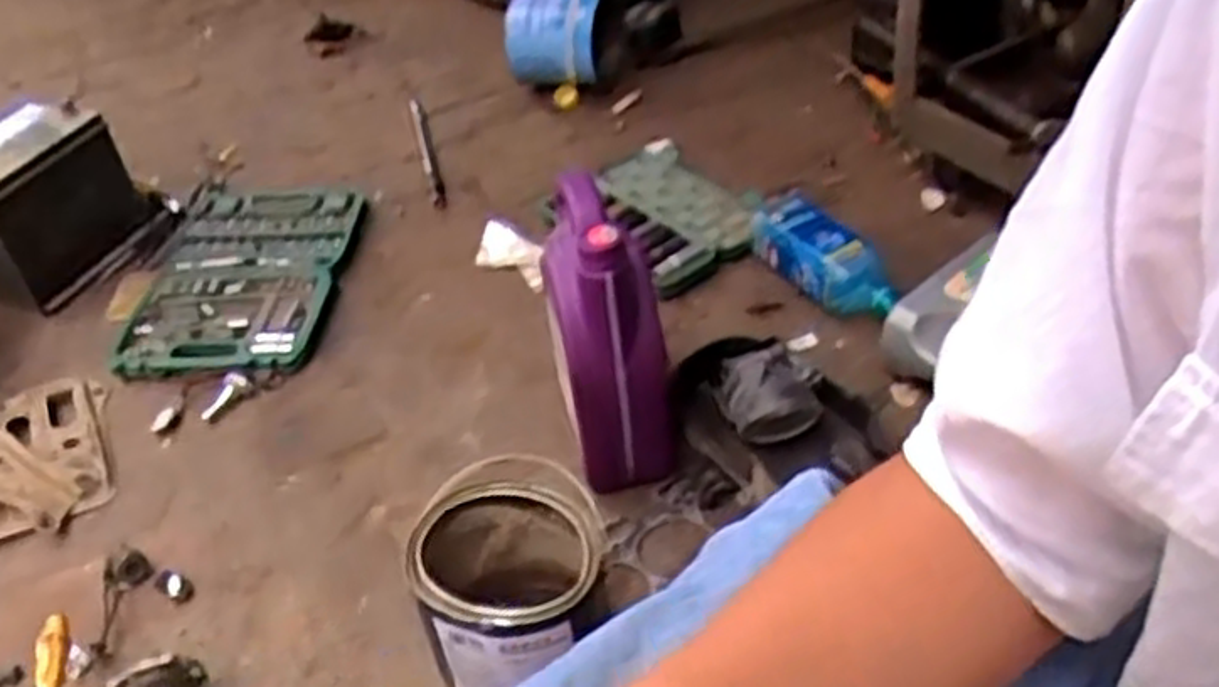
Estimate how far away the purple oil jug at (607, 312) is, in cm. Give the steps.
Opposite edges: (577, 170), (635, 486)
True span ≈ 32.4 cm
Span in pixels = √((635 − 577)² + (486 − 170)²) = 321 px
Focal length ≈ 1080 px
Distance from the camera = focal length × true span ÷ span in pixels = 1080 × 32.4 ÷ 321 = 109.0 cm
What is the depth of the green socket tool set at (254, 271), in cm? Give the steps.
Opposite edges: (113, 371), (364, 197)
True span ≈ 40.9 cm
Span in pixels = √((364 − 113)² + (371 − 197)²) = 305 px
Distance from the camera = focal length × true span ÷ span in pixels = 1080 × 40.9 ÷ 305 = 144.8 cm
